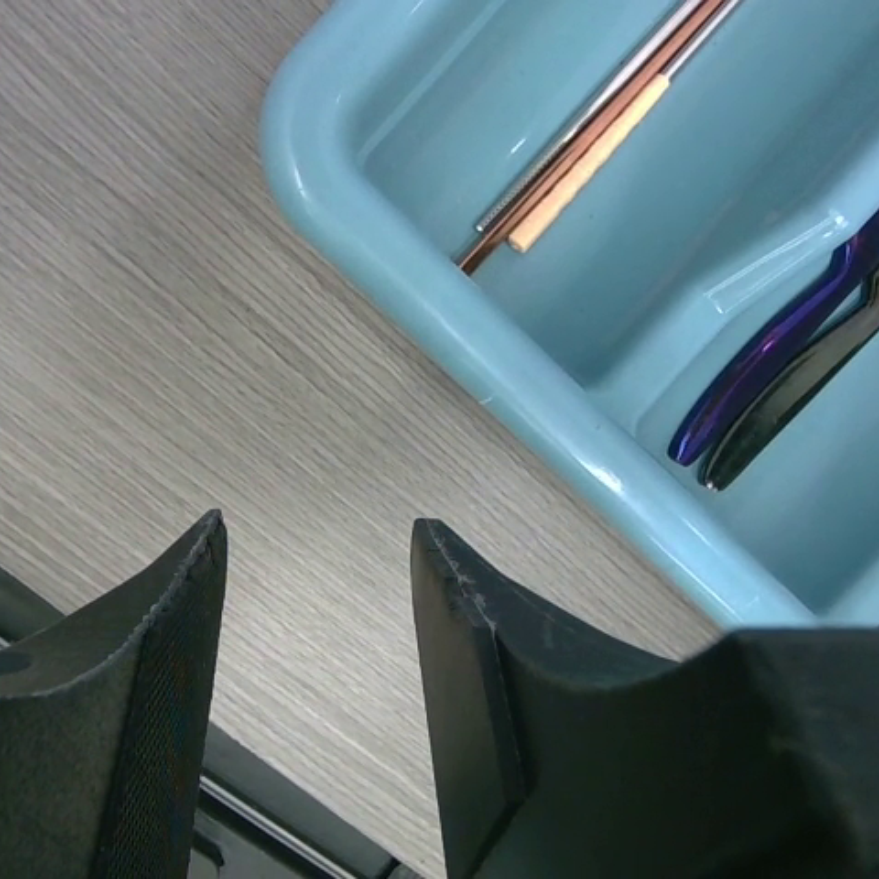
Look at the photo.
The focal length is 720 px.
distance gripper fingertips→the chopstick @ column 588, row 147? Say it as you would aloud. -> nineteen centimetres
